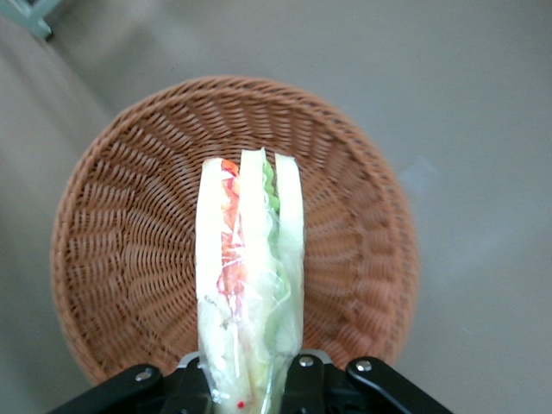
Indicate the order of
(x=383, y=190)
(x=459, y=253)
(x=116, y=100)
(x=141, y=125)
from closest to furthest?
1. (x=383, y=190)
2. (x=141, y=125)
3. (x=459, y=253)
4. (x=116, y=100)

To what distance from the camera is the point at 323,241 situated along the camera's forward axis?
0.291m

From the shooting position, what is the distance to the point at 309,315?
0.293 m

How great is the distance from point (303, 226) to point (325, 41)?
23.6cm

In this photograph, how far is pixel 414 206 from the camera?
0.979 feet

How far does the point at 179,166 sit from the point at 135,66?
114 mm

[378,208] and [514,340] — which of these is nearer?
[378,208]

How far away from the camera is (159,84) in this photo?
1.062ft

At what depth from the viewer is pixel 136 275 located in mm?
314

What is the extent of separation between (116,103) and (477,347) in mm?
406

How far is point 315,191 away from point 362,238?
57mm

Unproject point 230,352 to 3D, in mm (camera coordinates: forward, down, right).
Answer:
(108, 46, -16)

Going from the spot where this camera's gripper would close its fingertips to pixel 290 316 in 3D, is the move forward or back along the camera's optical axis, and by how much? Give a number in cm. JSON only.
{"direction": "back", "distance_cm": 4.3}

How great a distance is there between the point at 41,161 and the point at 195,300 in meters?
0.213

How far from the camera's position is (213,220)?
13.5cm

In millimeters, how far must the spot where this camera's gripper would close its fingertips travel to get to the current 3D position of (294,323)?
47

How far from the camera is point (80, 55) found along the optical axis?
1.089 ft

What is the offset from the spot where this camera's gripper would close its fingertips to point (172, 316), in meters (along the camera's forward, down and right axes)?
(0.143, 0.044, -0.086)

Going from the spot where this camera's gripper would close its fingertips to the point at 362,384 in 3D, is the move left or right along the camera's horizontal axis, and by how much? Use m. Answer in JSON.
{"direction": "right", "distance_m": 0.038}

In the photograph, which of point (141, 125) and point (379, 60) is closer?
point (141, 125)

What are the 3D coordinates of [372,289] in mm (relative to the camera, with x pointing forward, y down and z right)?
(270, 62, 76)

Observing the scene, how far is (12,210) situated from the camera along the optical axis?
33.9 centimetres

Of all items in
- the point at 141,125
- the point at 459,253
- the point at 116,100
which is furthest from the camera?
the point at 116,100

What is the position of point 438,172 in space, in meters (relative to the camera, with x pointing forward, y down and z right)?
(0.296, -0.035, 0.142)

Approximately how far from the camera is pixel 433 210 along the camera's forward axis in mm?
297

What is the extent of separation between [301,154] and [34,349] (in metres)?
0.329

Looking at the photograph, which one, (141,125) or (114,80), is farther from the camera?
(114,80)
